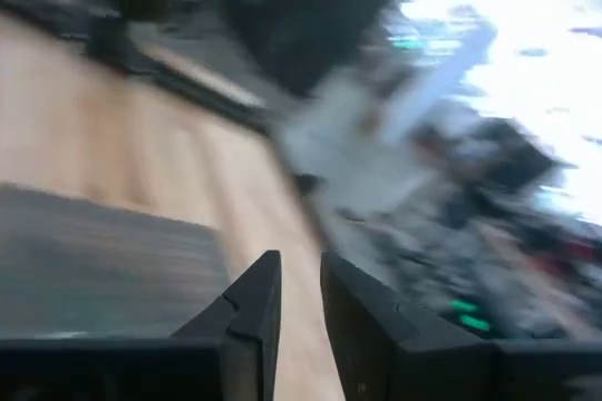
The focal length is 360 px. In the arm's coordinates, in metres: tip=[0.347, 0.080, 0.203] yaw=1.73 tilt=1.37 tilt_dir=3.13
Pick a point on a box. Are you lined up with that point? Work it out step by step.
Box: pixel (78, 267)
Going straight down, the gripper lands: below the image
Gap right in the image: about -0.041 m
Gap up in the image: about 0.095 m
Image right, in the arm's axes = (cos(yaw), sin(yaw)) = (cos(1.73), sin(1.73)) = (-0.159, 0.987)
Image up, in the arm's axes = (-sin(yaw), cos(yaw)) = (-0.987, -0.159)
Move = gap right * image right + gap up * image up = -0.041 * (-0.159, 0.987) + 0.095 * (-0.987, -0.159) = (-0.087, -0.056) m
New position = tip + move = (0.347, 0.080) + (-0.087, -0.056) = (0.260, 0.024) m
Distance to move = sqrt((-0.087)^2 + (-0.056)^2) = 0.103 m
Lined up (within 0.02 m)? 0.103 >= 0.02, so no
